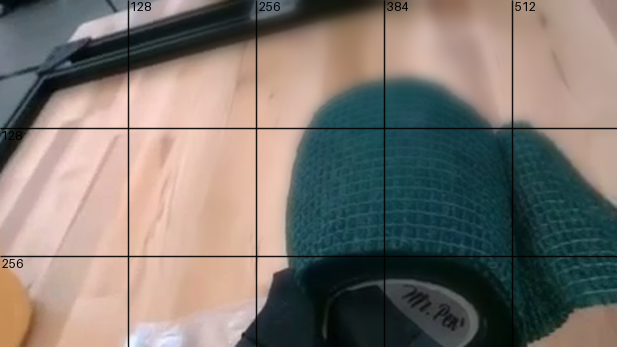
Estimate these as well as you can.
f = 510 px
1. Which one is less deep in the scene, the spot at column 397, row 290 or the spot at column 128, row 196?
The closer one is the spot at column 397, row 290.
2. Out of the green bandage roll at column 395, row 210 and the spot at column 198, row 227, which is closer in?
I'd say the green bandage roll at column 395, row 210.
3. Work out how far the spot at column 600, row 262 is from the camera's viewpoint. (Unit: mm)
Roughly 108 mm.
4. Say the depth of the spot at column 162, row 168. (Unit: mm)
466 mm.
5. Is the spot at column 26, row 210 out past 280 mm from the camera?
Yes.
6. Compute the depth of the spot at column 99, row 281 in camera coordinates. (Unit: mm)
Maybe 383 mm.
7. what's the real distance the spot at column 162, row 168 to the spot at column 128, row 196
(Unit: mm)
~41 mm
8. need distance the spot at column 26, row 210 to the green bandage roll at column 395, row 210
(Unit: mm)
Around 486 mm, point to point.
